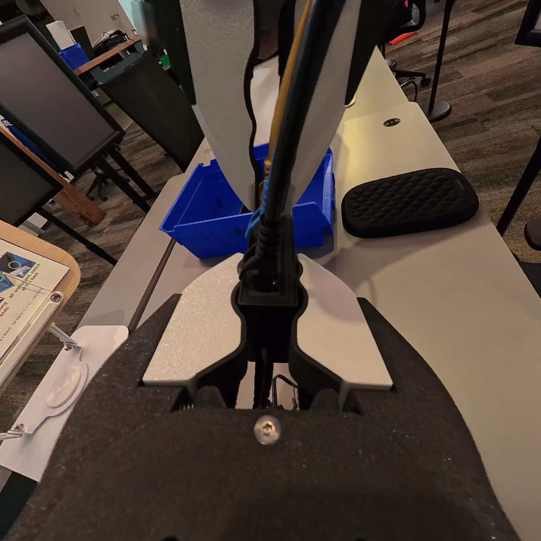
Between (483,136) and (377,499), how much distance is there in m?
1.996

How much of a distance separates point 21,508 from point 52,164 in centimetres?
372.3

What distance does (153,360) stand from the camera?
0.221 feet

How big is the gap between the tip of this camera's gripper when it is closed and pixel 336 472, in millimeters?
112

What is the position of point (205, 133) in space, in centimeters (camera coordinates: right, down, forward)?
(-3.0, -6.2, 10.4)

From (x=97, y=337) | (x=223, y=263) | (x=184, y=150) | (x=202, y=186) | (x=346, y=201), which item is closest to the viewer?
(x=223, y=263)

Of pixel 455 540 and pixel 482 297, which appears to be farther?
pixel 482 297

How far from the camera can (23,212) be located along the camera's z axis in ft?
2.574

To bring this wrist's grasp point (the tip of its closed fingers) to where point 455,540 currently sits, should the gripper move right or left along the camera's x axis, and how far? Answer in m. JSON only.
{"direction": "right", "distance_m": 0.030}

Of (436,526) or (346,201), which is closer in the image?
(436,526)

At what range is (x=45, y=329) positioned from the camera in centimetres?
30.8

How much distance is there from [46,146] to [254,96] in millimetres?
883

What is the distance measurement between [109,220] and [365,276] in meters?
3.103

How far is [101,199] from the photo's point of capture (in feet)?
9.932

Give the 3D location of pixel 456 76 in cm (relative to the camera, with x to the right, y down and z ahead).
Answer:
(148.3, -154.5, 180.8)

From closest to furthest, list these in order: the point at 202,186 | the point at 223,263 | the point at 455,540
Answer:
the point at 455,540, the point at 223,263, the point at 202,186

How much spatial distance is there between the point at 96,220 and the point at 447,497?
3.355 m

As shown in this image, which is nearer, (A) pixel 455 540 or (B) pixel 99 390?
(A) pixel 455 540

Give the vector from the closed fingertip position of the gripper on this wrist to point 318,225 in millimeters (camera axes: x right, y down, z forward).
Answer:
(72, -59, 195)

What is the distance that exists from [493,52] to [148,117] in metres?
2.682

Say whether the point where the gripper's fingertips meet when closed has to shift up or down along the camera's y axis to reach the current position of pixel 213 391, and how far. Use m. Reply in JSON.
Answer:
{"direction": "down", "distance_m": 0.040}

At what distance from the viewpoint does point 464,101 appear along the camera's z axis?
159.7 centimetres

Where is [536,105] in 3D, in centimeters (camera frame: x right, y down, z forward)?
(157.3, -97.9, 134.4)

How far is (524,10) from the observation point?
6.643ft

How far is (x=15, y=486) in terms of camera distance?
1.067ft

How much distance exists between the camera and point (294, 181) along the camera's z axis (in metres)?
0.115

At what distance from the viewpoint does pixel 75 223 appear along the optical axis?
2945 millimetres
